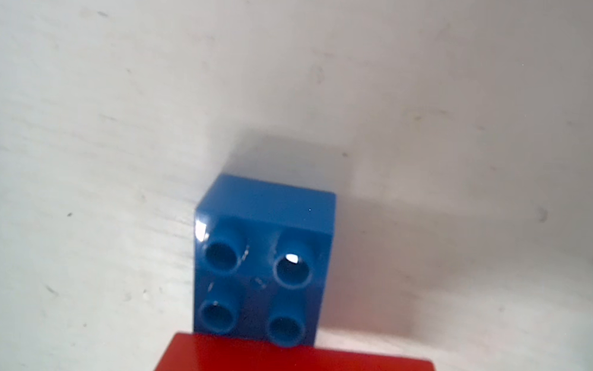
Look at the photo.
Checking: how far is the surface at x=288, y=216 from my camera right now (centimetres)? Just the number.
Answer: 8.9
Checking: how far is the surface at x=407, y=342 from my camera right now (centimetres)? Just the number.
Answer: 12.2
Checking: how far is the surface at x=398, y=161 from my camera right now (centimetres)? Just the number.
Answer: 9.9
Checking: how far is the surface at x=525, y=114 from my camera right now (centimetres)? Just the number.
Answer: 9.1
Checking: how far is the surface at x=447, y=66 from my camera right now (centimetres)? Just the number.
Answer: 8.8
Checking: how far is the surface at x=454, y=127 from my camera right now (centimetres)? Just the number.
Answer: 9.4
